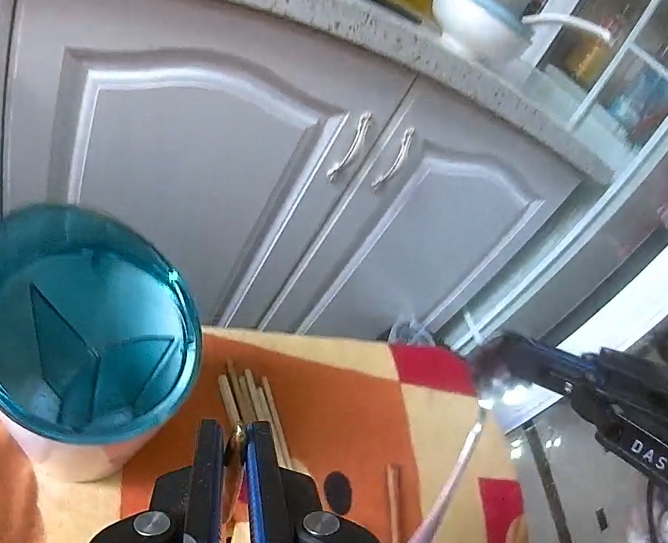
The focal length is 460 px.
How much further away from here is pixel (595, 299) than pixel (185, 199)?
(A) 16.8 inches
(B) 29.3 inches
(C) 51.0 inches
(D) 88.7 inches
(A) 16.8 inches
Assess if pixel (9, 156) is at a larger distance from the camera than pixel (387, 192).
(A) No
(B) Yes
(A) No
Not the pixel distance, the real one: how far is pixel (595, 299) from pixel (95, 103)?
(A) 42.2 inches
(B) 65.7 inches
(A) 42.2 inches
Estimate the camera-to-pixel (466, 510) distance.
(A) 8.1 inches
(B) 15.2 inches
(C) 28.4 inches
(B) 15.2 inches
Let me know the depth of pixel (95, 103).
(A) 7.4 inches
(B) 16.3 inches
(B) 16.3 inches
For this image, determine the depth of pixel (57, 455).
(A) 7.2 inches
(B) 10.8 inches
(A) 7.2 inches
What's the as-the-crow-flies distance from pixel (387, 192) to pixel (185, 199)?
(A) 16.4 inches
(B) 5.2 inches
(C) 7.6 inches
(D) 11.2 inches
(D) 11.2 inches
